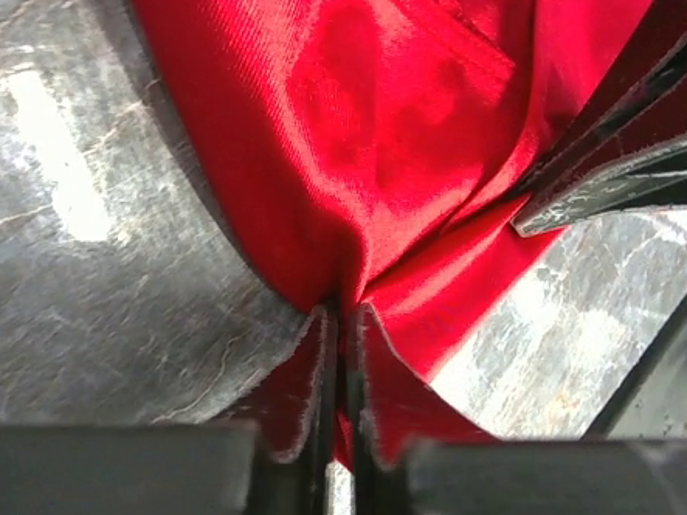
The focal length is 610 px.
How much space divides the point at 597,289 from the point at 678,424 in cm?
20.0

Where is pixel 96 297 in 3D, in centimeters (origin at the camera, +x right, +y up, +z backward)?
(-4.5, -0.7, -11.2)

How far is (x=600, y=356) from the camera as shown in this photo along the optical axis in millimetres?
297

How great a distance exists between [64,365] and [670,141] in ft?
0.455

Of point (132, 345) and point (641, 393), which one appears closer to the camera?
point (132, 345)

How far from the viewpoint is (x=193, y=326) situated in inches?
5.05

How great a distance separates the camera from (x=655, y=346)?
0.363 meters

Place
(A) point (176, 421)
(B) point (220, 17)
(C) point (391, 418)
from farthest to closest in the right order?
(A) point (176, 421), (B) point (220, 17), (C) point (391, 418)

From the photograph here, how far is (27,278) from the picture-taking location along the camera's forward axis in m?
0.103

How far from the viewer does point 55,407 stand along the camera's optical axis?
11.1 centimetres

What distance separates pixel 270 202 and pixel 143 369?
43 millimetres

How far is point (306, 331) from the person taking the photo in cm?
12.4

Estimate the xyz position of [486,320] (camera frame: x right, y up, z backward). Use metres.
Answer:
(0.050, -0.022, -0.212)

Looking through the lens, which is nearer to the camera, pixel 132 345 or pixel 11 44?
pixel 11 44

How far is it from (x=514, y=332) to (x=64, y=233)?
169 mm

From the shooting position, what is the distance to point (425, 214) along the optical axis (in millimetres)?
157

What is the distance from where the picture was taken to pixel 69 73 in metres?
0.100

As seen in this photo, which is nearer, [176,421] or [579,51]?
[176,421]

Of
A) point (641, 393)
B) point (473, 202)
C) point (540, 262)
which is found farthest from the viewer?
point (641, 393)

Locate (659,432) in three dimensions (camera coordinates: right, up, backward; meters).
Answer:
(0.205, -0.113, -0.391)

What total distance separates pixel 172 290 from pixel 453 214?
80mm

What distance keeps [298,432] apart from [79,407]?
0.193 feet

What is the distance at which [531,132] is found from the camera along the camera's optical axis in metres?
0.177
